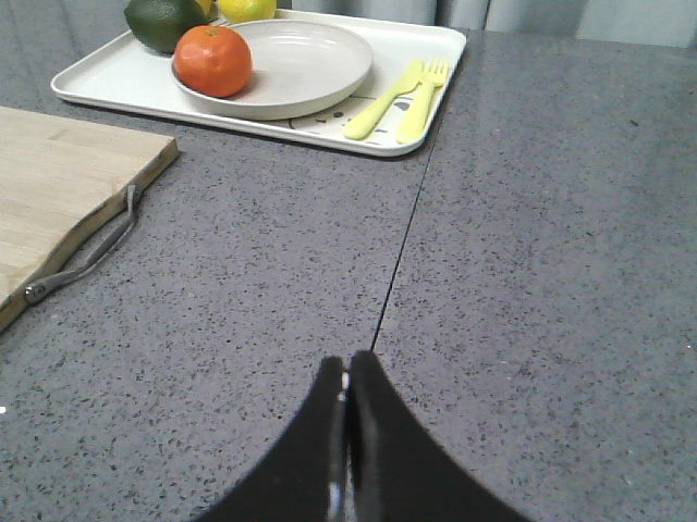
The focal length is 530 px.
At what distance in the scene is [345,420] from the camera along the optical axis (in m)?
0.087

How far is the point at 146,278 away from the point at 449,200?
22.4 centimetres

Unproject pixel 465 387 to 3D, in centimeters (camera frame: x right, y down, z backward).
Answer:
(6.5, 7.5, -28.9)

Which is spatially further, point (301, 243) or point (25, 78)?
point (25, 78)

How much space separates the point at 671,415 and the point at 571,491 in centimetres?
7.3

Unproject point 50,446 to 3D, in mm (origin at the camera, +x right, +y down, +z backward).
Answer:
(-147, 99, -270)

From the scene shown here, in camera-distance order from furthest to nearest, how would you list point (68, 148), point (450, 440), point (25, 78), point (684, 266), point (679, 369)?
point (25, 78) → point (68, 148) → point (684, 266) → point (679, 369) → point (450, 440)

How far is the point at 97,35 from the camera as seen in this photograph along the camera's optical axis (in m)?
0.646

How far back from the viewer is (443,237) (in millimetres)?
378

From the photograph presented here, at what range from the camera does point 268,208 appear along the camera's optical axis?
40.4 cm

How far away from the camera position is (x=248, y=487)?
6.8 centimetres

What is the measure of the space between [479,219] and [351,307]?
0.127m

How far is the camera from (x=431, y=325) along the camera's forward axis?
32.0 centimetres

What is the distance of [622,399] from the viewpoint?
283mm

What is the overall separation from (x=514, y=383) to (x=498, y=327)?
0.126ft

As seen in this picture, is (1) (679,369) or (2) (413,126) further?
(2) (413,126)

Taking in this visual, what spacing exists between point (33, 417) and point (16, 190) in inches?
7.55

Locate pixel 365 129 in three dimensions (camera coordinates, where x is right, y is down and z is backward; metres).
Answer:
(0.018, -0.104, -0.471)

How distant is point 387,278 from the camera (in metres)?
0.350

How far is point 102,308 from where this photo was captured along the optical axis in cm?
33.5

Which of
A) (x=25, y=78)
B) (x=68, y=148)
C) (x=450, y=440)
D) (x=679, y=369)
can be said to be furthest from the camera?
(x=25, y=78)

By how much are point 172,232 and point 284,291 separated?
103 millimetres
